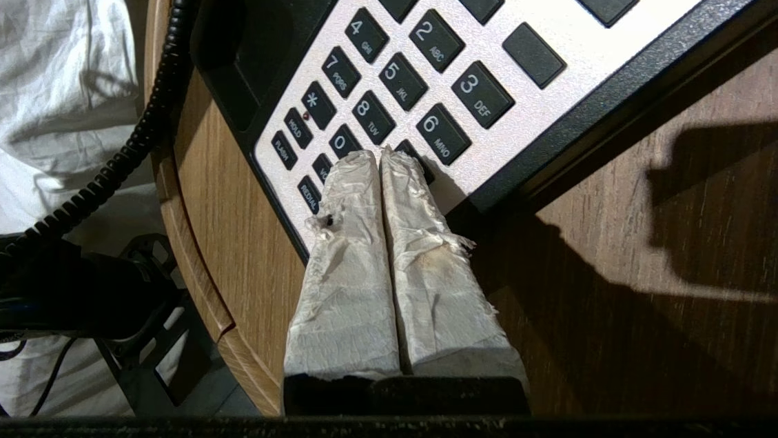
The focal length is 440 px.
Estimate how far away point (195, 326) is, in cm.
49.3
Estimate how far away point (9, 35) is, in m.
0.37
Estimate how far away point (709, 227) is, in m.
0.12
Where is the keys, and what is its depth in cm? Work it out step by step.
Pixel: (406, 80)
Edges: (388, 62), (418, 101)
Size in the image = √((418 - 388)² + (101 - 62)²) = 49 px
True size ≈ 1.6 cm
Depth = focal length · true size / size in the image = 440 · 1.6 / 49 = 14.4 cm
